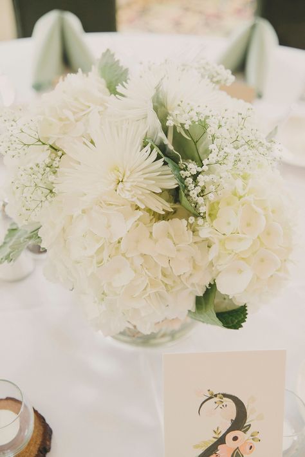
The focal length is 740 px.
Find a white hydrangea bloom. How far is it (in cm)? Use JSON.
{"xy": [126, 264], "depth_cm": 69.1}
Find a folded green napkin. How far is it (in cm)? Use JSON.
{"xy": [58, 47], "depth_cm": 145.3}
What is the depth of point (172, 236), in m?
0.701
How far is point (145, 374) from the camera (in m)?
0.874
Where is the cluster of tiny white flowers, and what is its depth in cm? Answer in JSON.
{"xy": [220, 148], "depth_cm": 69.7}
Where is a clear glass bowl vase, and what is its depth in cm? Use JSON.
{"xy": [157, 336], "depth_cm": 88.8}
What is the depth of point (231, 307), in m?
0.775
